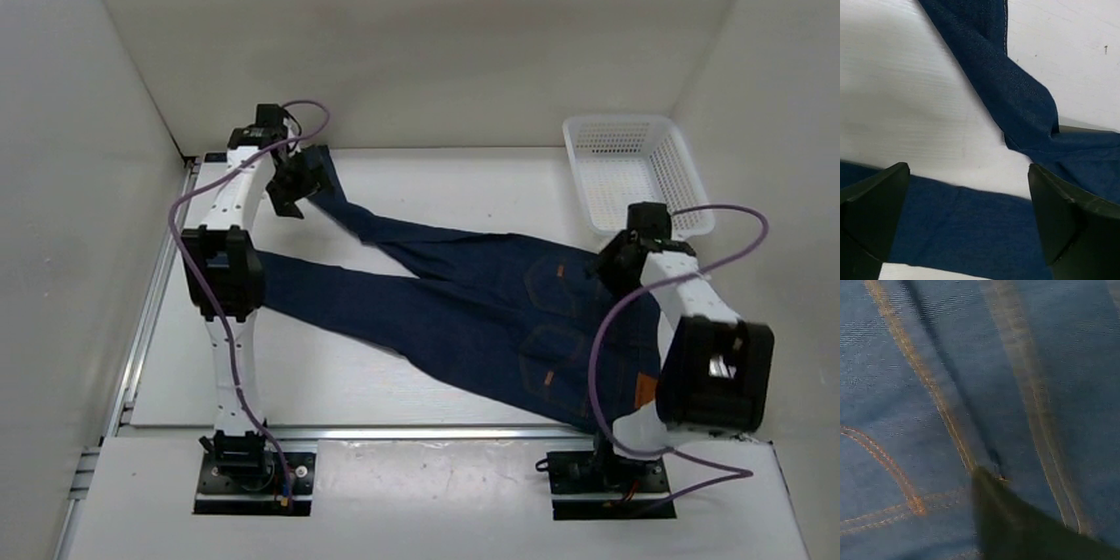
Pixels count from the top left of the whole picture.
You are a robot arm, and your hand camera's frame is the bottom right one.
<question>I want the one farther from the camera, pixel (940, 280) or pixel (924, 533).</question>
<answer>pixel (924, 533)</answer>
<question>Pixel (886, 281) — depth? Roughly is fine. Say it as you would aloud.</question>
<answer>one hundred seventy-five millimetres</answer>
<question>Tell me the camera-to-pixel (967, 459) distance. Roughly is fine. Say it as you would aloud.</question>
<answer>two hundred six millimetres</answer>
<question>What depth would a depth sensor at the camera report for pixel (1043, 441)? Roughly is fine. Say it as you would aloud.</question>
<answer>one hundred ninety-eight millimetres</answer>
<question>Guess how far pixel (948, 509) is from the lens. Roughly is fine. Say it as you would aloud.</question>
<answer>two hundred twenty-one millimetres</answer>
